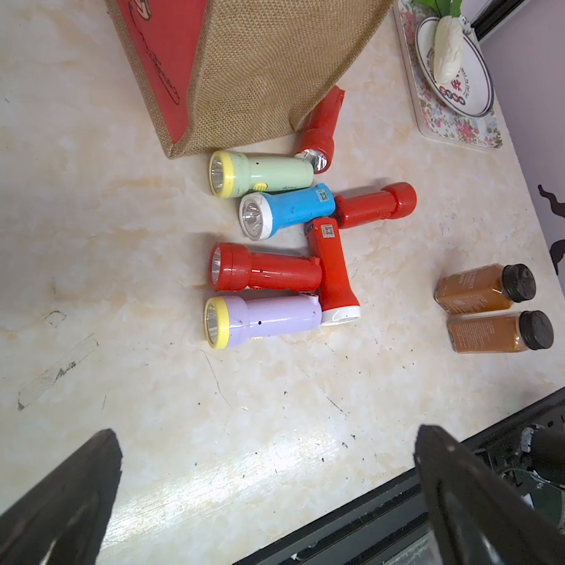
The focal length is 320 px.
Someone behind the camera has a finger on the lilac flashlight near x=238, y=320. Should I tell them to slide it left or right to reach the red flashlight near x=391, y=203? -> right
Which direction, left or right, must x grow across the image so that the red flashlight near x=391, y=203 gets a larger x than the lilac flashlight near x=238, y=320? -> right
